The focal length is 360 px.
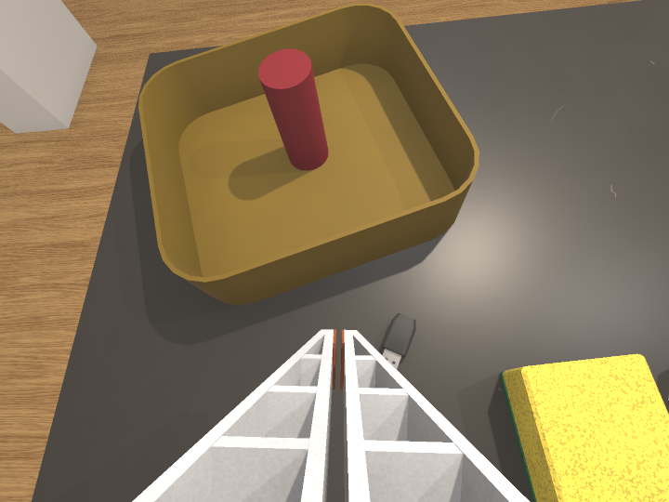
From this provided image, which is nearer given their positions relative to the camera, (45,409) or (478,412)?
(478,412)

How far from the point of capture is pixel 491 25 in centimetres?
35.1

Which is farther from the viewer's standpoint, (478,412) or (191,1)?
(191,1)

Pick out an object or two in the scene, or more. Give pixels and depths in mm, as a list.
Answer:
- cylinder (295,107): 240 mm
- bin (277,205): 297 mm
- USB stick (399,338): 239 mm
- sponge (590,429): 182 mm

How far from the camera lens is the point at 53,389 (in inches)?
46.93

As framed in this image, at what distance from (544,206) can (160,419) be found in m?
0.318

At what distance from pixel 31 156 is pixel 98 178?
393 millimetres

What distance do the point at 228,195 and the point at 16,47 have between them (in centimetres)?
176.7

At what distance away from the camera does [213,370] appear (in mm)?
254

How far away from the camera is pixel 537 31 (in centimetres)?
34.2

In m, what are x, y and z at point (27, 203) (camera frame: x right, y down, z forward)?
(-1.290, -0.201, 1.506)

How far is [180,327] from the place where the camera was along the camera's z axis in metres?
0.269

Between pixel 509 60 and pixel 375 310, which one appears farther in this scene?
pixel 509 60

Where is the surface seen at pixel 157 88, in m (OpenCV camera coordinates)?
(-0.146, -0.134, 0.296)

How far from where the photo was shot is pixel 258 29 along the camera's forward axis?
1.761 metres

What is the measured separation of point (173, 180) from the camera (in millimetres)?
290

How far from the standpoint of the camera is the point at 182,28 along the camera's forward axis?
182.8 cm

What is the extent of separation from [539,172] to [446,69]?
0.133 meters
